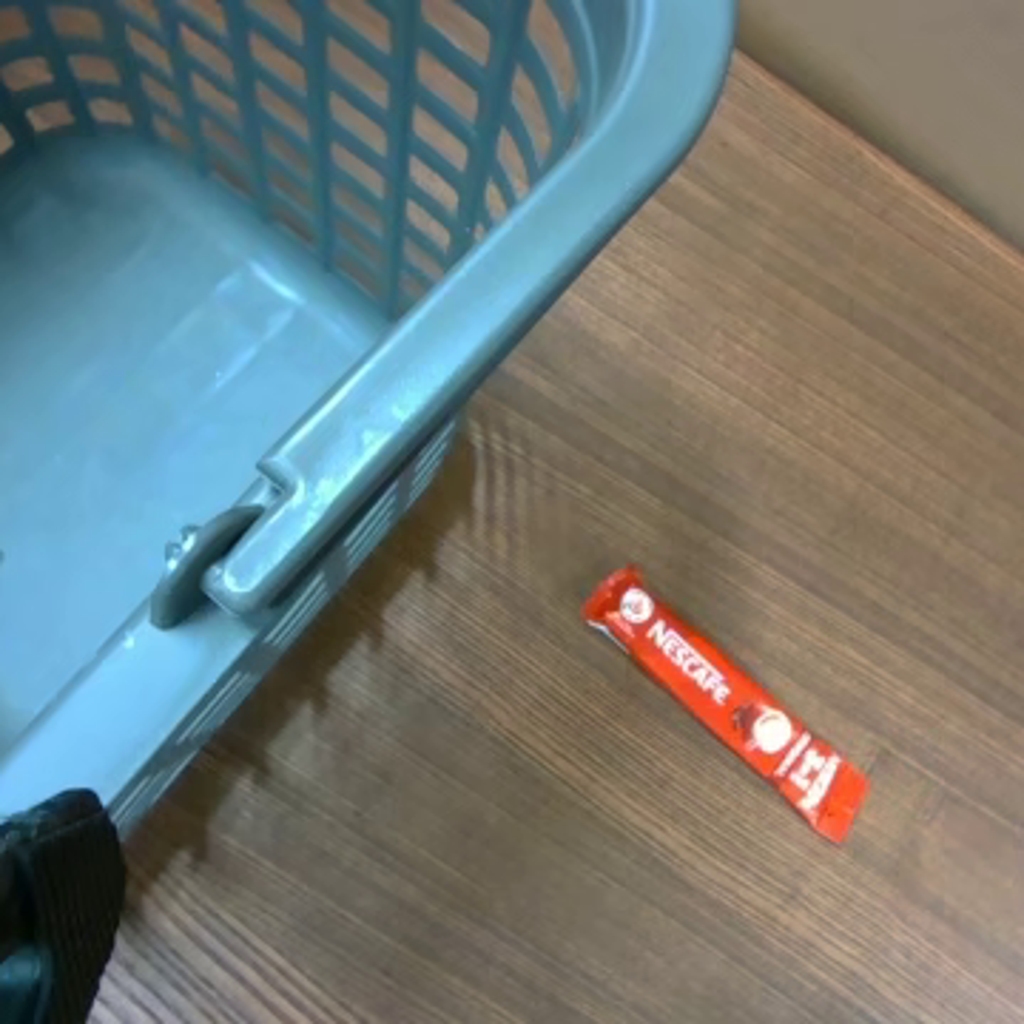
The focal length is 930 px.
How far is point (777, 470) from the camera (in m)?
0.462
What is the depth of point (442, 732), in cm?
40.5
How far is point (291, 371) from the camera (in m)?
0.406
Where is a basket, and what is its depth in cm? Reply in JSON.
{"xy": [64, 393], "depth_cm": 38.6}
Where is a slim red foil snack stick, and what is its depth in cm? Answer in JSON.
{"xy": [817, 780], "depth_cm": 41.7}
